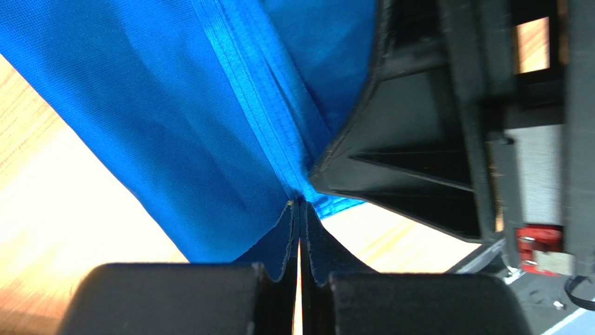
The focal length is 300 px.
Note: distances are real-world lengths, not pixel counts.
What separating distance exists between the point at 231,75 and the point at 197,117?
0.076 feet

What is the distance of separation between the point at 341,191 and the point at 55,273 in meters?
0.148

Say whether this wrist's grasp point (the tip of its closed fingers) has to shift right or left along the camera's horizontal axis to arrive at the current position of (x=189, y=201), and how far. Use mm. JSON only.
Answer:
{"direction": "left", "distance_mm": 53}

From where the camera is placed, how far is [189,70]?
0.400ft

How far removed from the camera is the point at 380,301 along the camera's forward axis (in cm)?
3.1

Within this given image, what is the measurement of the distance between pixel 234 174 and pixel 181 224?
37 mm

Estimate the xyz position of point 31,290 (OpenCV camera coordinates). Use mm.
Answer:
(-136, 60, 150)

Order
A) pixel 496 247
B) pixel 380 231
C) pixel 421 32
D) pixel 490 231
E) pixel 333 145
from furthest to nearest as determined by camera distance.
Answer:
1. pixel 496 247
2. pixel 380 231
3. pixel 333 145
4. pixel 490 231
5. pixel 421 32

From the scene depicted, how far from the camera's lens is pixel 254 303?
31 mm

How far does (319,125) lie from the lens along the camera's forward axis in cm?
14.2

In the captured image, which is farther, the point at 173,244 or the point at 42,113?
the point at 173,244

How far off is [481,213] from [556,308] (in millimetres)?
272

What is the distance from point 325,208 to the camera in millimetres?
160

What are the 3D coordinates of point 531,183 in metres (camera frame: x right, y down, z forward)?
(0.048, 0.003, 0.063)

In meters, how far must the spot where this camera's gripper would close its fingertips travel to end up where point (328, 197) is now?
0.017

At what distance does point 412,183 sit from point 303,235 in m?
0.045

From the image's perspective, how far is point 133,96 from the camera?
122mm

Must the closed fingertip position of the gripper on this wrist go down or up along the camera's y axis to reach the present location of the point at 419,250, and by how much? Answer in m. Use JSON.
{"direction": "down", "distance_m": 0.035}

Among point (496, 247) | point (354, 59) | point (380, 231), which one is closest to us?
point (354, 59)

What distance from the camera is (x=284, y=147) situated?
0.141 metres

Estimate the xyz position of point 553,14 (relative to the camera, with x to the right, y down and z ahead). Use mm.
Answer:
(63, -39, 75)

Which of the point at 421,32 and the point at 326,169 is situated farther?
the point at 326,169

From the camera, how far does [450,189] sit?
10.3 cm

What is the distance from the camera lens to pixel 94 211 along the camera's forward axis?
140 millimetres

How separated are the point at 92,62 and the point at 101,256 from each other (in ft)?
0.311

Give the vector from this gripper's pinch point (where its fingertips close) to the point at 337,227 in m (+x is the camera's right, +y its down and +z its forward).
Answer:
(0.022, 0.014, 0.028)

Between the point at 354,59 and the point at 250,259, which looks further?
the point at 354,59
